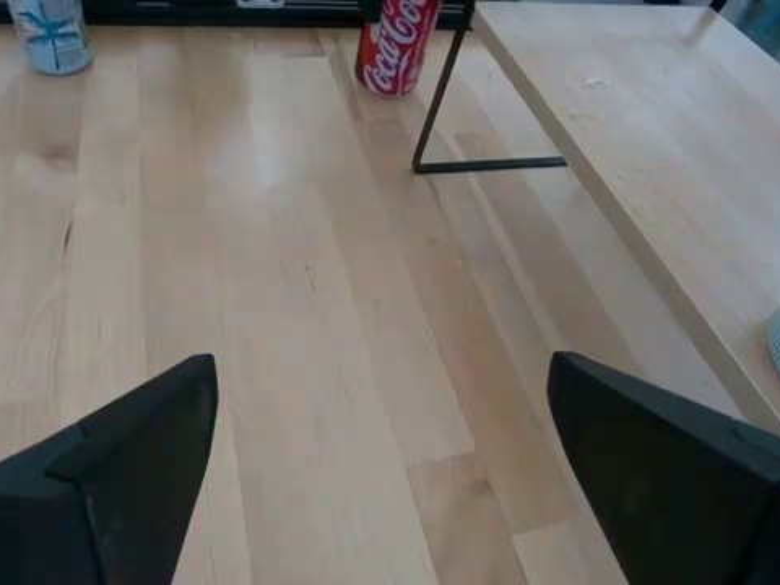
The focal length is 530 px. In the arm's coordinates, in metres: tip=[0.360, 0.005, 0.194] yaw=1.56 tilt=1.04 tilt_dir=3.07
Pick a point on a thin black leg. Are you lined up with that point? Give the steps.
Thin black leg: at (543, 161)
Where the gripper would land, going straight down: (308, 572)
Error right in the picture ≈ 0.210 m
Error up in the picture ≈ 0.344 m
Picture right, in the arm's axes = (cos(yaw), sin(yaw)) = (cos(1.56), sin(1.56)) = (0.011, 1.000)
Picture up, in the arm's axes = (-sin(yaw), cos(yaw)) = (-1.000, 0.011)
Move = error right × picture right + error up × picture up = 0.210 × (0.011, 1.000) + 0.344 × (-1.000, 0.011) = (-0.342, 0.214) m
Target = tip + move = (0.360, 0.005) + (-0.342, 0.214) = (0.018, 0.219) m
Distance to move = √((-0.342)² + 0.214²) = 0.403 m
Lined up (within 0.02 m)? 0.403 ≥ 0.02, so no
